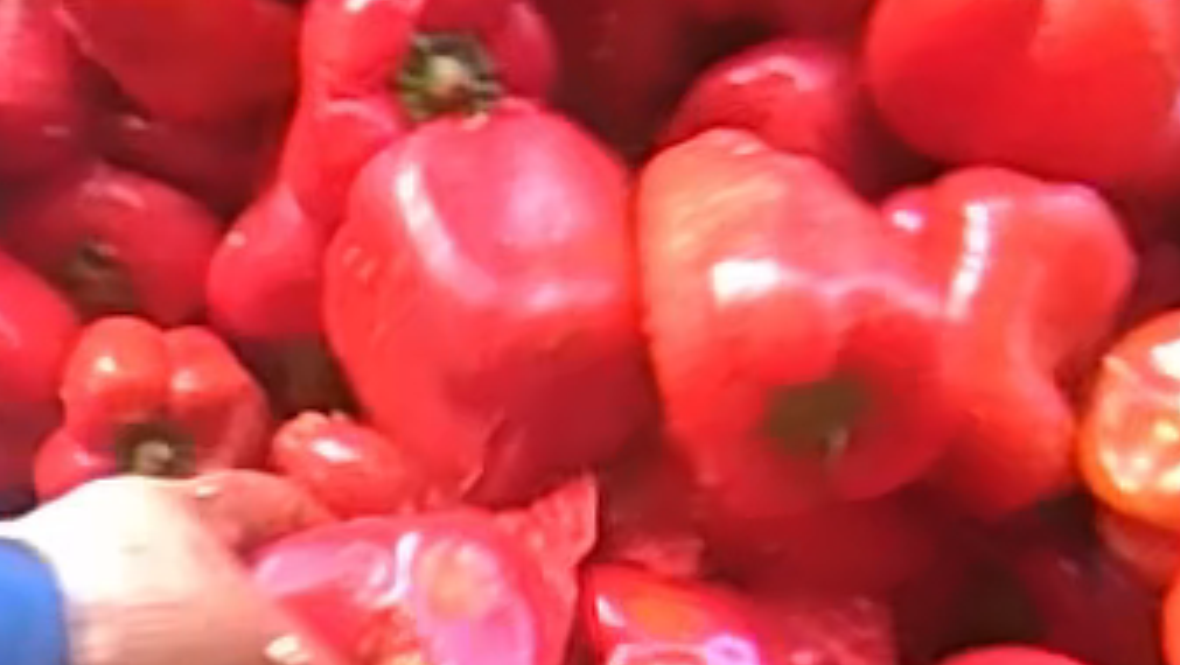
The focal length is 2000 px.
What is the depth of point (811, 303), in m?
0.500
